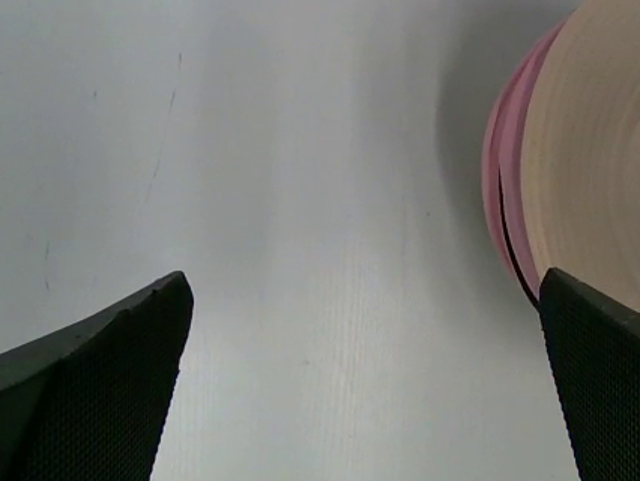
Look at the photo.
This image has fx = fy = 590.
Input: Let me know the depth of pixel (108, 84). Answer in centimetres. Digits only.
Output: 36.2
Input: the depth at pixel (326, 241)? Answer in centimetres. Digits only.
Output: 40.5
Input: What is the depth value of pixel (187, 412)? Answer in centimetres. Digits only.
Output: 37.6
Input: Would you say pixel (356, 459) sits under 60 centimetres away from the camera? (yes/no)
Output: Yes
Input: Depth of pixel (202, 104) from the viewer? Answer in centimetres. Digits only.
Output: 37.9
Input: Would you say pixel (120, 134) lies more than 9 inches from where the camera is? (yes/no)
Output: Yes
